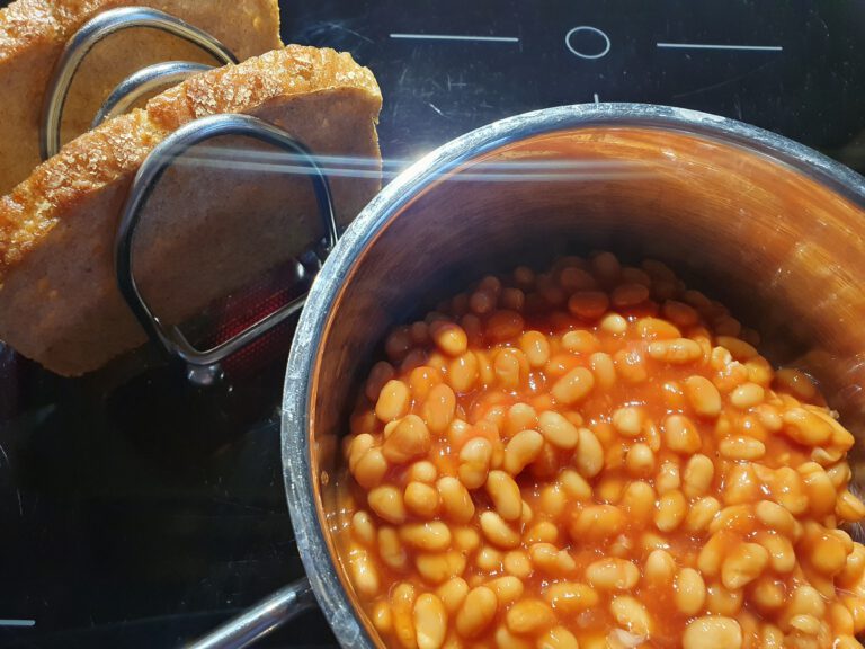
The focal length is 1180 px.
the metal wire loop near (144, 194) grasp width = 0.080 meters.
the metal wire loop near (144, 194) depth value = 0.371 meters.
